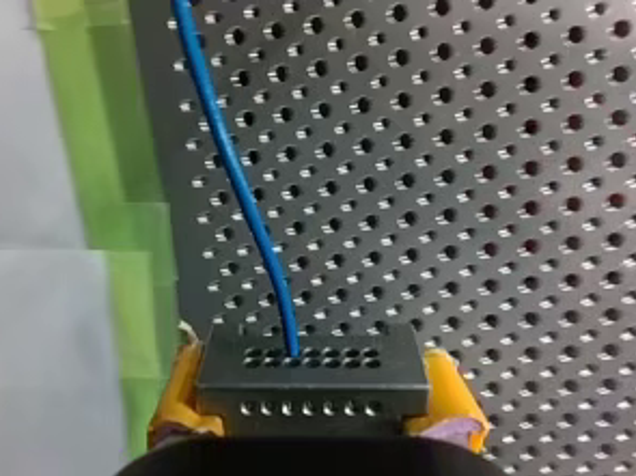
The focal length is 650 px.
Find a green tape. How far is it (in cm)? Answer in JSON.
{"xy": [85, 26], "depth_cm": 33.8}
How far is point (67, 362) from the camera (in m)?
0.408
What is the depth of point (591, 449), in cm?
36.5
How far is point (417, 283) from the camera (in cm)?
35.2
